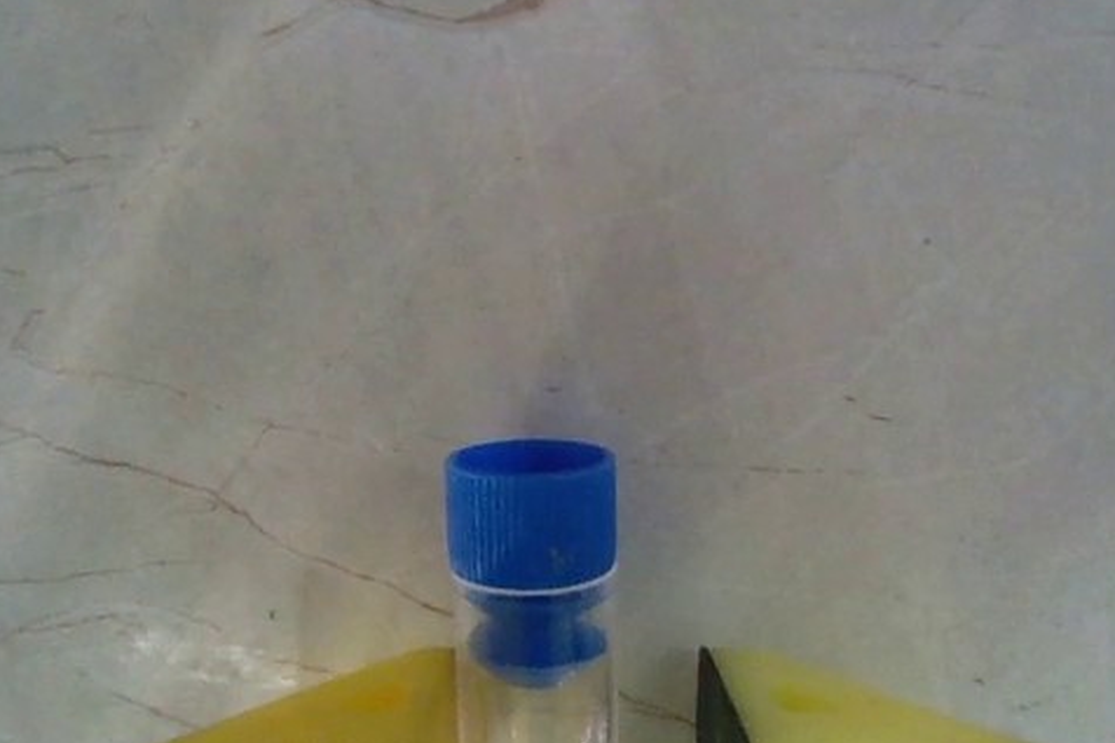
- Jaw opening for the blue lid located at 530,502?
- 0.015 m
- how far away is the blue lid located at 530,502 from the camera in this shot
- 0.078 m
